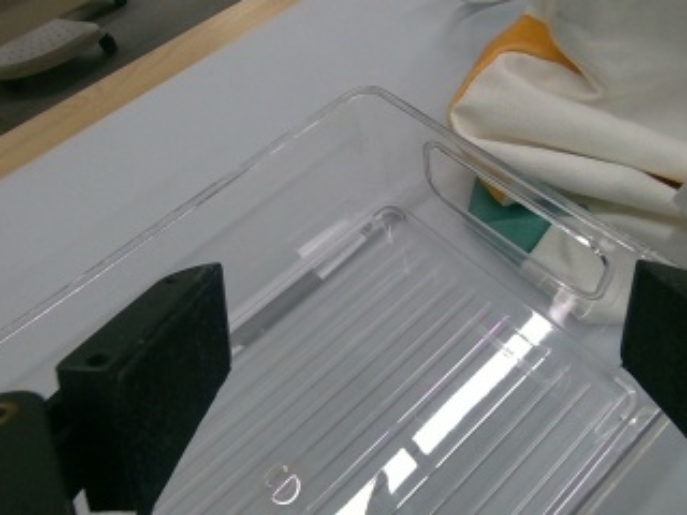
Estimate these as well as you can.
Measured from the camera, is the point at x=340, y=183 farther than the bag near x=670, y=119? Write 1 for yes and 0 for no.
1
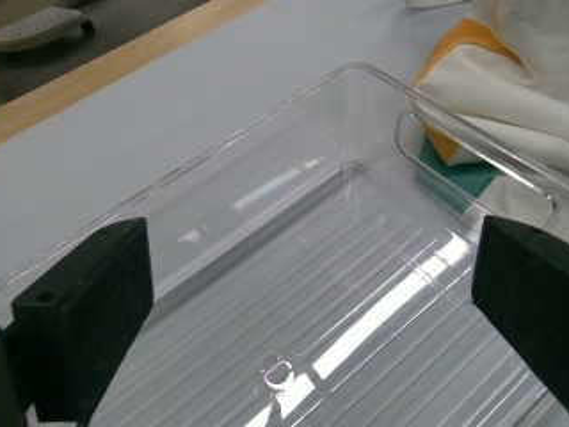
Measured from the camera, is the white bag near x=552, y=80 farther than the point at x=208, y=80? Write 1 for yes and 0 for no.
0
